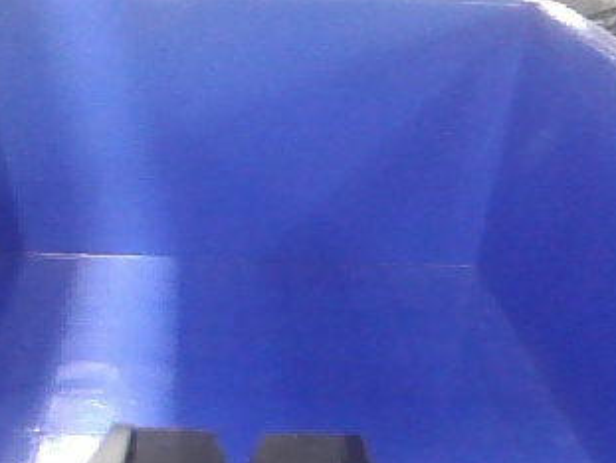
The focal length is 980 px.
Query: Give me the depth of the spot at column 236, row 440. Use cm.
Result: 44.0 cm.
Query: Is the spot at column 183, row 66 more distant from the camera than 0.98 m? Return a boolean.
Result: False
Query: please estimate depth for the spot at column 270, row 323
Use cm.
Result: 54.1 cm.
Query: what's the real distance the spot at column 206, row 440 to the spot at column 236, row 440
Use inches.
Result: 13.2 in.
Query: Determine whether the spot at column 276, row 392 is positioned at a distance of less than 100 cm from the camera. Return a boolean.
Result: True
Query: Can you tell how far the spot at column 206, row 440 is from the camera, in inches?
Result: 4.5 in.
